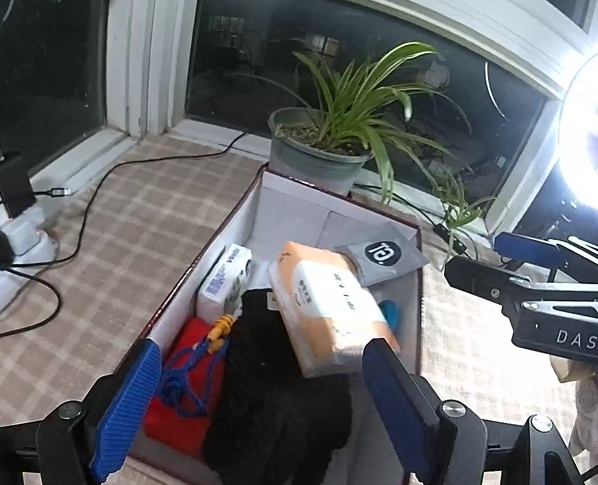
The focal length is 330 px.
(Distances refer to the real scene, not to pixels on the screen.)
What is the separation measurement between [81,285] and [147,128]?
14.41 inches

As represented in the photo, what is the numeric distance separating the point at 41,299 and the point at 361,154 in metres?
0.43

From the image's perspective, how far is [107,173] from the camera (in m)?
0.45

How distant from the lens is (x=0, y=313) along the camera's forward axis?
0.24 m

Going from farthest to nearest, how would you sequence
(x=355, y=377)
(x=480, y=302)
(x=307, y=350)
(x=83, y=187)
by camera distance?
(x=480, y=302), (x=83, y=187), (x=355, y=377), (x=307, y=350)

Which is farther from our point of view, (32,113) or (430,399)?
(32,113)

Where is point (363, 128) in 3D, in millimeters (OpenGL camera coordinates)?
(78, 134, -373)

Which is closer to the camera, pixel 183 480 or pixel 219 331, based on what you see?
pixel 183 480

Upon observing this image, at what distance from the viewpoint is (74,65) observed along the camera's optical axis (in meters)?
0.36

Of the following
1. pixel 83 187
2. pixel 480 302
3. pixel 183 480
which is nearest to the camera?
pixel 183 480

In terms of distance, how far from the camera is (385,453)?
0.640 ft

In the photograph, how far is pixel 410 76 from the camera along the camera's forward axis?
48.0 cm

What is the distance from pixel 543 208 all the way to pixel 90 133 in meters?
0.83

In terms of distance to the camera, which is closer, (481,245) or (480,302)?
(480,302)

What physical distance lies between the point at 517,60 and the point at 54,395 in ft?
2.36

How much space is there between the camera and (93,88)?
43.6 cm

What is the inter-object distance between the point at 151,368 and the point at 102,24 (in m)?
0.55

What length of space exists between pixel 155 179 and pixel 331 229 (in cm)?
27.9

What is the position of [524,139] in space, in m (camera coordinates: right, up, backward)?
(0.428, 0.193, -0.498)

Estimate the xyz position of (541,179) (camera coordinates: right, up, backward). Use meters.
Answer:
(0.446, 0.118, -0.481)

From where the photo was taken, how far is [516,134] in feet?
1.63

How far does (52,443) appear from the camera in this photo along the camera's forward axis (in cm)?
5.1

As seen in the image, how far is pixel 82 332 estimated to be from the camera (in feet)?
0.86
